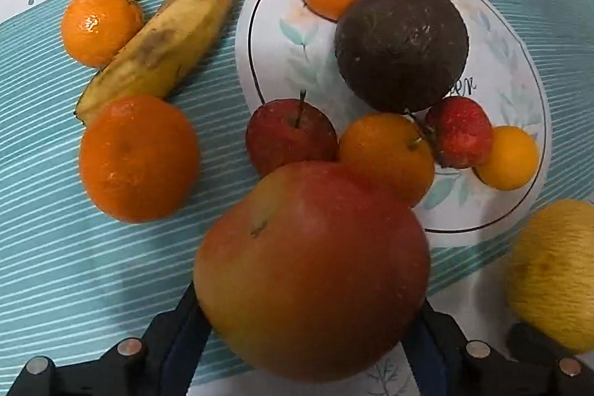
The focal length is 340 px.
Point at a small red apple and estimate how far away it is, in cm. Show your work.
Pixel: (291, 137)
Edges: (245, 143), (332, 124)
Span in pixels = sqrt((332 - 245)**2 + (143 - 124)**2) = 89 px
Physical span ~ 3.5 cm
Distance = focal length * physical span / span in pixels = 340 * 3.5 / 89 = 13.4 cm
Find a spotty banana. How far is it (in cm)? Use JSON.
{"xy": [175, 27], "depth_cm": 12.5}
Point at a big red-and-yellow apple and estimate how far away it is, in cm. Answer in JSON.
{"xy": [313, 269], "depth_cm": 7.8}
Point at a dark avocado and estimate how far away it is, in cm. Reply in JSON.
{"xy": [403, 46], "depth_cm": 11.7}
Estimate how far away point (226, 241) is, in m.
0.09
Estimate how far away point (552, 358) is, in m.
0.09
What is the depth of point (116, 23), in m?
0.12
